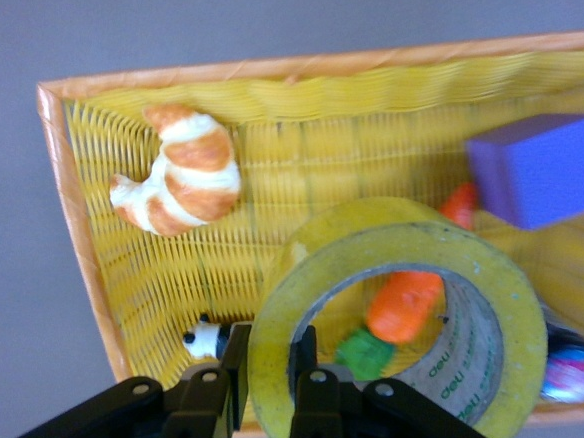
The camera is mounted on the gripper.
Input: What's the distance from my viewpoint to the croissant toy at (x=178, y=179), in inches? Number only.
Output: 10.6
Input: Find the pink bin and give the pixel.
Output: no pink bin in view
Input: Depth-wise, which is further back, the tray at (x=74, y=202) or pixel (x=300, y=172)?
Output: pixel (x=300, y=172)
